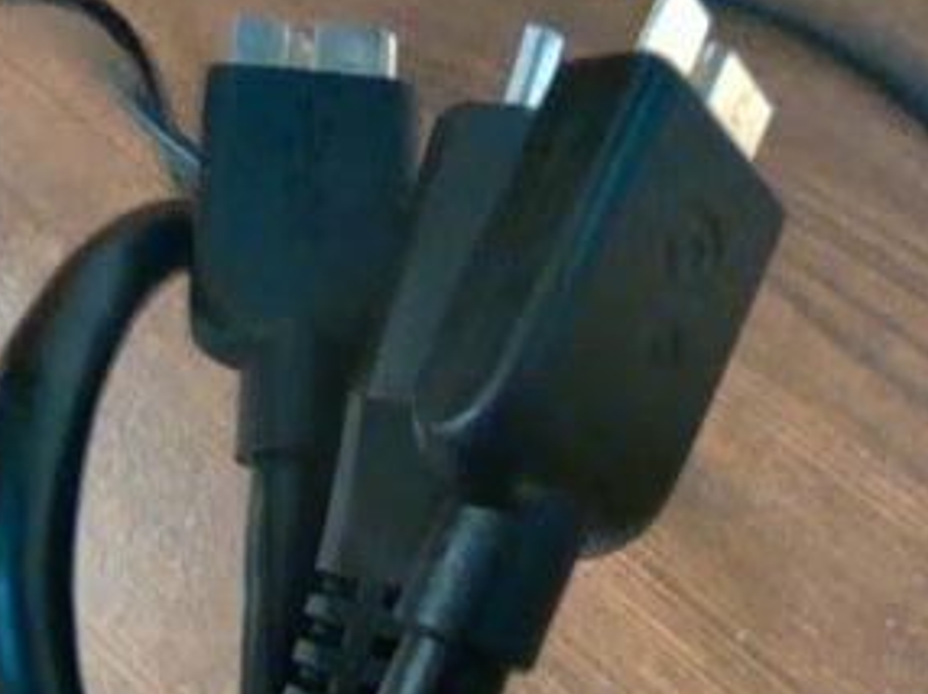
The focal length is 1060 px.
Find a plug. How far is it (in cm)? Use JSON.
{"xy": [614, 264], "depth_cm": 7.5}
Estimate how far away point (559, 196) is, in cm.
7.6
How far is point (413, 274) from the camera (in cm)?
8.9
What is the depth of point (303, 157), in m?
0.106
